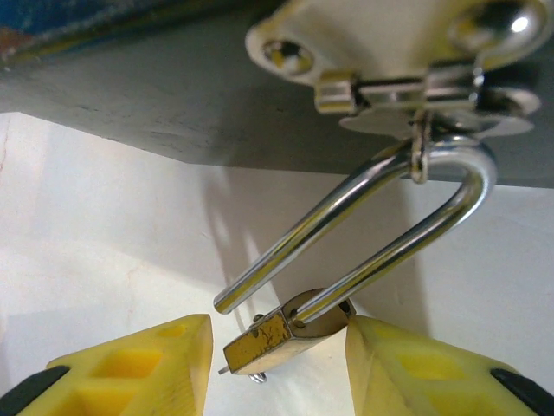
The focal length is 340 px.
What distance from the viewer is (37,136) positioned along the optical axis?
24.9 cm

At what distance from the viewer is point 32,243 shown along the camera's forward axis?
23.1 cm

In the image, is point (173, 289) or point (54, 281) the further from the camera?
point (54, 281)

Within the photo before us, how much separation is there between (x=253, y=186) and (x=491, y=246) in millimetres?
80

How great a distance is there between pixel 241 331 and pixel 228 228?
39mm

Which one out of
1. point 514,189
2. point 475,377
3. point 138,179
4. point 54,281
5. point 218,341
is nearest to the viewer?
point 475,377

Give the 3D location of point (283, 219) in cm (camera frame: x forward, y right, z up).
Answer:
(12.1, 0.3, -0.4)

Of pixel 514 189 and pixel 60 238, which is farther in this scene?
pixel 60 238

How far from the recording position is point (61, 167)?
0.222m

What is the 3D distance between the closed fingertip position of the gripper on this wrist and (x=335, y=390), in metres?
0.030

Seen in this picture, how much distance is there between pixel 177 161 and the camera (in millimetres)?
157

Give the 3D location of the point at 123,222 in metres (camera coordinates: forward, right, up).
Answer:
(0.175, -0.078, -0.007)

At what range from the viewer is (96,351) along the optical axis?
0.227ft

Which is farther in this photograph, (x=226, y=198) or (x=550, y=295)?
(x=226, y=198)

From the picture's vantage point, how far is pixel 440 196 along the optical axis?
0.094 metres

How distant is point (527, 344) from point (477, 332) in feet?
0.034

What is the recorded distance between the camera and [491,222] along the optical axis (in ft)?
0.284

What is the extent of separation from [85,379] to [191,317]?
3.0 centimetres

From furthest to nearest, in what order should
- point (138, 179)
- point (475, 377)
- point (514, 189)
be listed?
1. point (138, 179)
2. point (514, 189)
3. point (475, 377)

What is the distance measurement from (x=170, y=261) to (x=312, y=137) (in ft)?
0.329

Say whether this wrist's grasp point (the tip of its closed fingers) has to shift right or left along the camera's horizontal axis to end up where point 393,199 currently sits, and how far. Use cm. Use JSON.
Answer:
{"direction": "right", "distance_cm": 3.4}

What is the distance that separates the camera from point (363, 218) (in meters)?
0.105

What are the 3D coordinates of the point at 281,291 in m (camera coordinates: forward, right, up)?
(0.118, 0.002, -0.029)

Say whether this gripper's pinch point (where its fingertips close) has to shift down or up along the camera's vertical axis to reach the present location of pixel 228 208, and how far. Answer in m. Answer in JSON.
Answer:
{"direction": "up", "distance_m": 0.033}

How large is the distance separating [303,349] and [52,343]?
7.11 inches

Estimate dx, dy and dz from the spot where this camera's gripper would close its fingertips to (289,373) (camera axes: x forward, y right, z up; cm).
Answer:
(1.9, 0.3, -2.2)

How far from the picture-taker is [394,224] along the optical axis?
0.100 m
